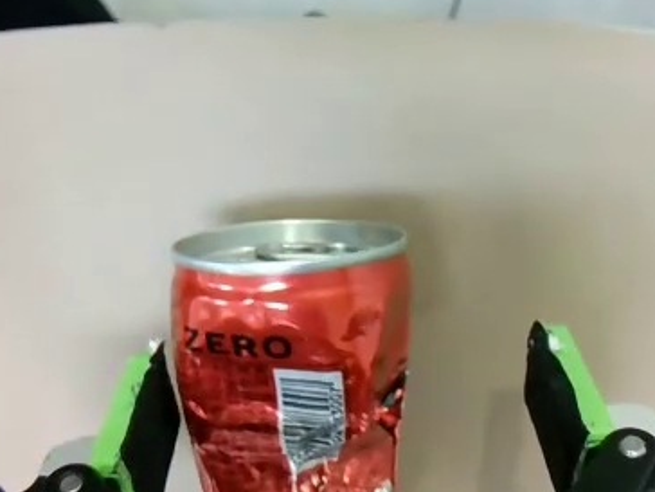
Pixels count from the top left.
Depth reading at the red can at (x=288, y=426)?
=> 0.128 m
Need depth of the spot at (x=110, y=240) from the camera.
=> 0.163 m
Is the separation between the spot at (x=143, y=150) and the camera under 0.4 m? Answer yes or no.
=> Yes
distance from the red can at (x=288, y=426) to the spot at (x=470, y=456)?
=> 0.062 m
Would you say the spot at (x=454, y=139) sits under 0.098 m away from the camera? Answer yes or no.
=> No
Depth to the spot at (x=394, y=118), please.
=> 0.153 m
From the camera, how far is the spot at (x=470, y=456)?
=> 0.166 m
Please tell me the depth of the spot at (x=461, y=168) as seen from the camera.
=> 0.155 m
